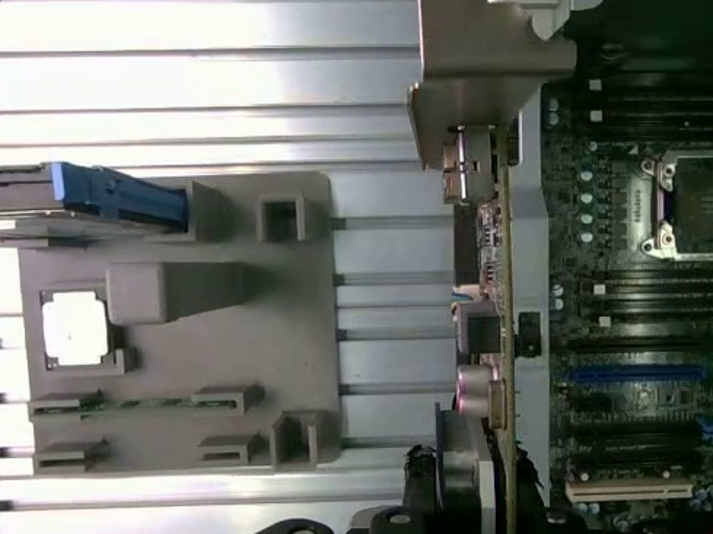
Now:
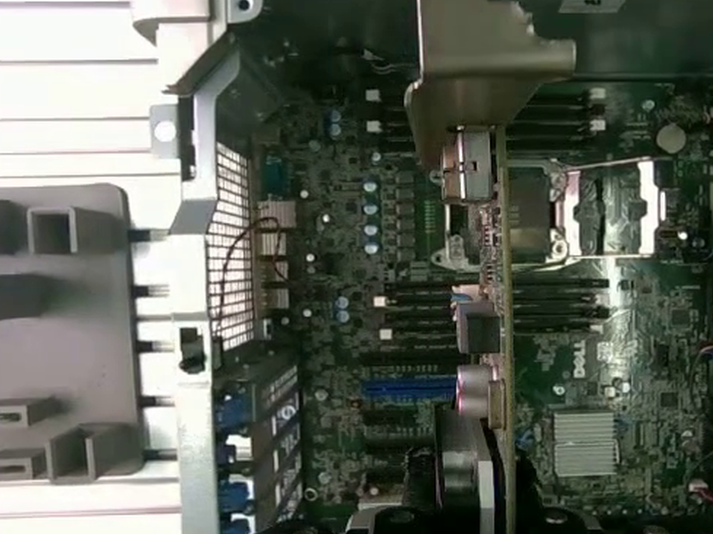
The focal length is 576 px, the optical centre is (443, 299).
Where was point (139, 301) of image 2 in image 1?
[339, 289]
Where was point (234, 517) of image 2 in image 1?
hidden
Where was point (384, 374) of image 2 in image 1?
[591, 361]
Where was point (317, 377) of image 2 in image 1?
hidden
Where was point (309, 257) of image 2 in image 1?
hidden
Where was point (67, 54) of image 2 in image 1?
[274, 43]
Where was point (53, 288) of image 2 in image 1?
[256, 276]
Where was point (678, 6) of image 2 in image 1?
out of view
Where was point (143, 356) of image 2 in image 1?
[343, 345]
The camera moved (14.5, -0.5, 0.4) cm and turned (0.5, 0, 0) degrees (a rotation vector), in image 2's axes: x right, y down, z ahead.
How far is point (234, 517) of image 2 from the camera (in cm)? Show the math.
In image 1: hidden, so can't triangulate
Depth ≈ 28.7 cm
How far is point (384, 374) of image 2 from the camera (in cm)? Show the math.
In image 1: (591, 361)
Lens distortion: small
Corrected for the turn = (591, 361) rotated by (-0.5, 0, 0) degrees = (591, 366)
Disparity in x = 591 − 384 = 207 px
Pixels from centre = 591 − 443 = 148 px
Depth = (focal length × move right − pixels from centre × move ahead) / disparity = (576 × 14.5 − 148 × 0.4) / 207 = (8352 − 59.2) / 207 = 8292.8 / 207 = 40.1 cm
